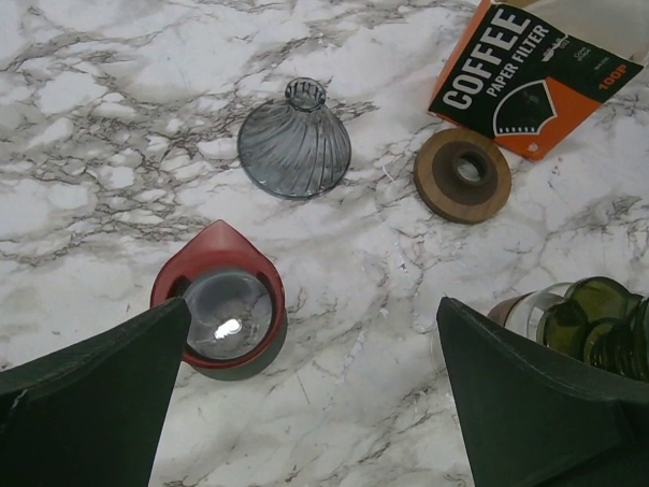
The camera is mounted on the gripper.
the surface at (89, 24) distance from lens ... 0.417 metres
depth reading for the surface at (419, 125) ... 0.440 metres
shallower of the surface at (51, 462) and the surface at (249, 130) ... The surface at (51, 462)
